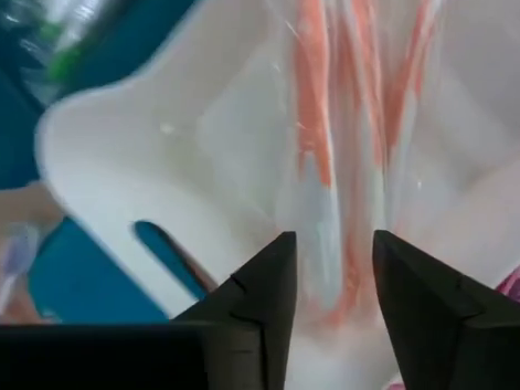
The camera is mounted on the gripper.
> teleop check: sideways distance from claw to the toothbrush located at [19, 252]? Roughly is fine.
Around 7 inches left.
> Work out whether, in its camera frame, the gripper shifts up or down to point straight at the toothbrush located at [19, 252].
Down, toward the toothbrush located at [19, 252].
> Tell me how much farther the gripper must advance to line up with the toothbrush located at [19, 252]. Roughly is fine.
3 inches ahead.
